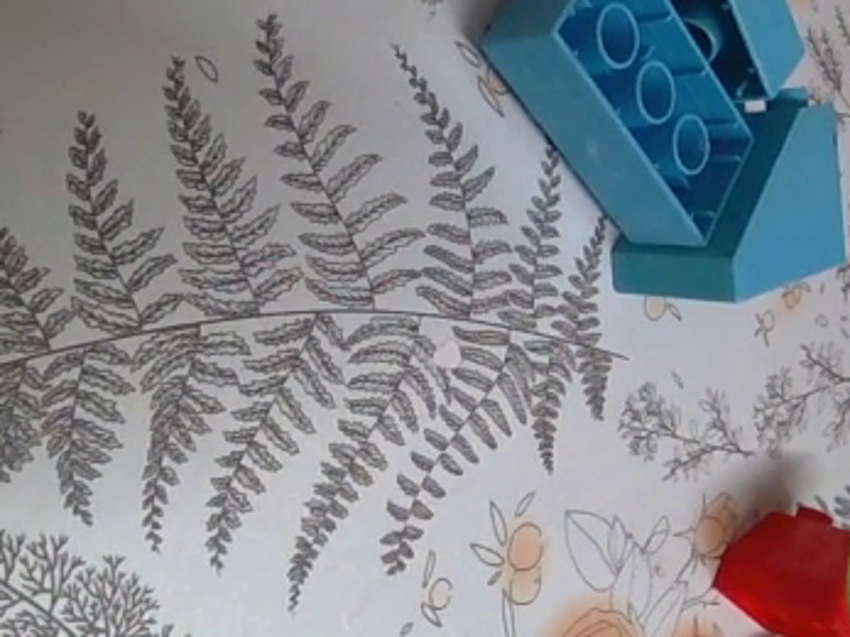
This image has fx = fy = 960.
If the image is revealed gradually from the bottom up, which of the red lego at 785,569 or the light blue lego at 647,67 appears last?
the light blue lego

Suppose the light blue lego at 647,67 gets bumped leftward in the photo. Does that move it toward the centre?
yes

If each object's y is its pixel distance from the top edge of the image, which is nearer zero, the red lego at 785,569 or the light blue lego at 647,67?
the light blue lego

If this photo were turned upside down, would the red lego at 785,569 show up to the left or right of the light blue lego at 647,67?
left

